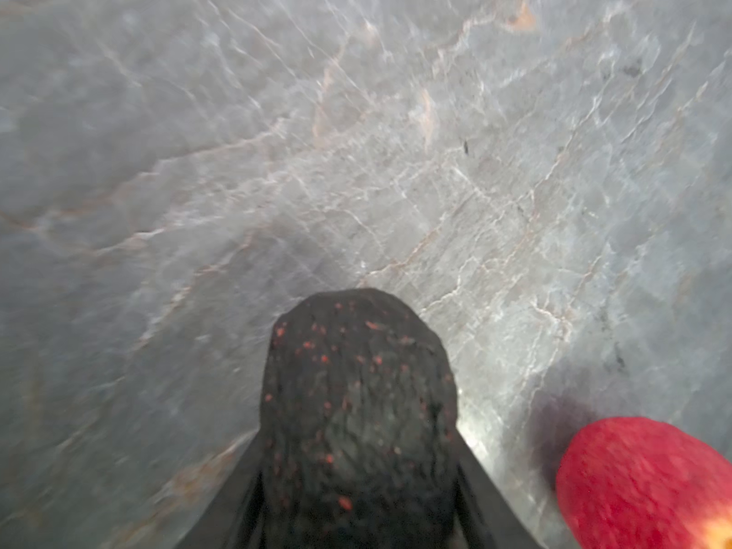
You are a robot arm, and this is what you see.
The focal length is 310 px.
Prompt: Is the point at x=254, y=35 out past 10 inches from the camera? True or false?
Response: false

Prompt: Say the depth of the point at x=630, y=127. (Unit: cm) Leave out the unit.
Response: 16.5

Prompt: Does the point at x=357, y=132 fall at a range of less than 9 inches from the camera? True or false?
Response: true

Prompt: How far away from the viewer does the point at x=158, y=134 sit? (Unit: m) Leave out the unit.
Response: 0.117

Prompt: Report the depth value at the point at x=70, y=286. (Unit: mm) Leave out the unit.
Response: 105

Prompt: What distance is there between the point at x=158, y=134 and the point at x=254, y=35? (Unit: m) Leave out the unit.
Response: 0.058

